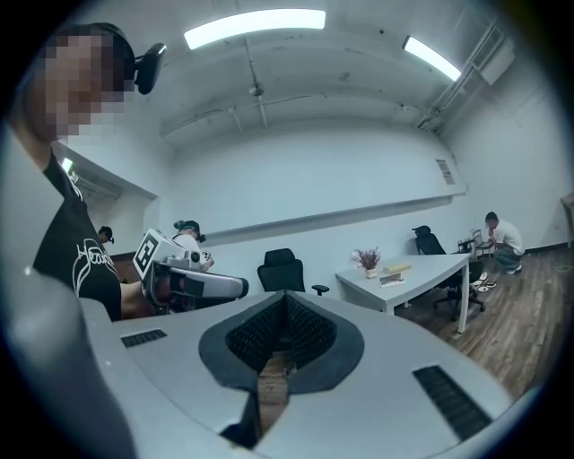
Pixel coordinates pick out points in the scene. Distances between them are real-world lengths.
Operator: How far from the spot at (378, 258) is the spot at (173, 155)?
Robot: roughly 3.45 m
Operator: How far from the spot at (261, 275) is the spot at (258, 275)?
Robot: roughly 0.03 m
Operator: How far from the spot at (319, 261) is the spot at (386, 241)?
Robot: roughly 1.01 m
Operator: From where this photo was taken, how far away is the spot at (386, 241)?
Robot: roughly 1.65 m
